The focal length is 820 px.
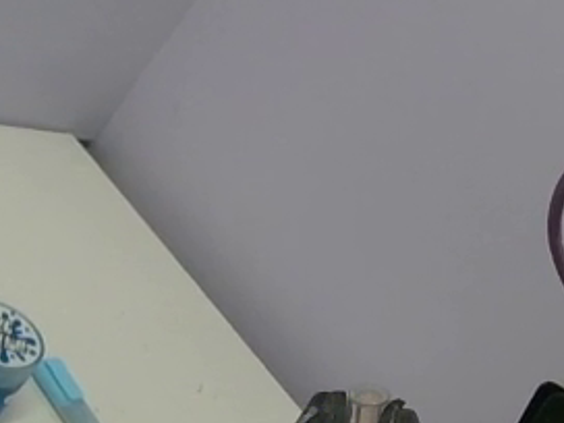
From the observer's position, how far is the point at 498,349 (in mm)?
794

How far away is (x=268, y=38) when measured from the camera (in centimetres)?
92.8

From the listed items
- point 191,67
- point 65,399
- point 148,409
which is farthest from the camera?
point 191,67

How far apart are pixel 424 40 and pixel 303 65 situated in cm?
13.7

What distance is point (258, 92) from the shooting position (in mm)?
934

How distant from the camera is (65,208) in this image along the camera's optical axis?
874mm

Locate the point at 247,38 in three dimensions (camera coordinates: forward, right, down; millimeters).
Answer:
(940, -34, -186)

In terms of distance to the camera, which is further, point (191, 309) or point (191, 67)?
point (191, 67)

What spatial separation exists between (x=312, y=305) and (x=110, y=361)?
0.824 ft

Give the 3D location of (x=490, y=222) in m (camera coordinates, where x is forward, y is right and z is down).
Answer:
(0.800, 0.207, 0.011)

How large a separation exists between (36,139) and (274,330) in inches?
12.96

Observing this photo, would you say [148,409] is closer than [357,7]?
Yes

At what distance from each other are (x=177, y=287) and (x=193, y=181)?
14.0cm

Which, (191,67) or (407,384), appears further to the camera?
(191,67)

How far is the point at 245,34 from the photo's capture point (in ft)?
3.088

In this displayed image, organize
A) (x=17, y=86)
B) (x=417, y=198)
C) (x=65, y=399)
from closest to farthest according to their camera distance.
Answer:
(x=65, y=399), (x=417, y=198), (x=17, y=86)

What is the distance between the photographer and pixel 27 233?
2.621ft

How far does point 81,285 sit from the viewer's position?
2.585 ft

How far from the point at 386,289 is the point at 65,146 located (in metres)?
0.401

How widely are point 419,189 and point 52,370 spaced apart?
398 mm

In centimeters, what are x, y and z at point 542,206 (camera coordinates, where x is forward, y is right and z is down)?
(77.4, 25.2, -0.6)

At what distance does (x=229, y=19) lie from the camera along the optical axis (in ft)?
3.122

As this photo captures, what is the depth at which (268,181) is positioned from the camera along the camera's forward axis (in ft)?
3.040
